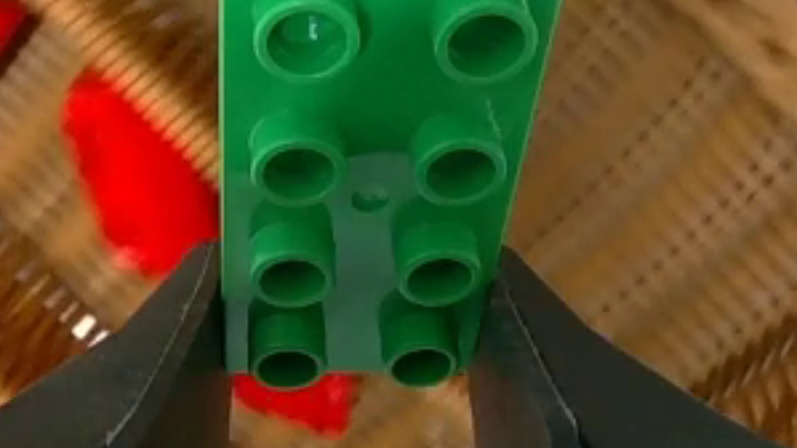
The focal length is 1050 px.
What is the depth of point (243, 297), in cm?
12.7
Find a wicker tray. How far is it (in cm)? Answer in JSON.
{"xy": [713, 140], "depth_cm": 24.9}
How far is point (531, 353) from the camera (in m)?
0.10
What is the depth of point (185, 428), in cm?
9.8
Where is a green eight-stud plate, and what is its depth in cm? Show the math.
Position in the image: (379, 126)
Opposite edges: (221, 135), (525, 145)
Size in the image = √((525 - 221)² + (145 - 135)²) = 304 px
True size ≈ 3.3 cm
Depth = focal length · true size / size in the image = 1050 · 3.3 / 304 = 11.4 cm
